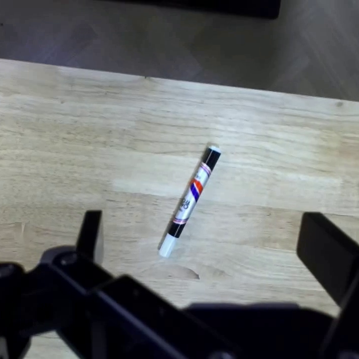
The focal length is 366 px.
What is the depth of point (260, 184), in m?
0.445
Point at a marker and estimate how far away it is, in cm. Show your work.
Location: (191, 199)
Endpoints: (161, 255), (216, 146)
Size in the image = sqrt((216 - 161)**2 + (255 - 146)**2) = 122 px
True size ~ 14.5 cm
Distance = focal length * true size / size in the image = 366 * 14.5 / 122 = 43.5 cm
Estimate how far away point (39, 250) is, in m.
0.450
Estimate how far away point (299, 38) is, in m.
1.092
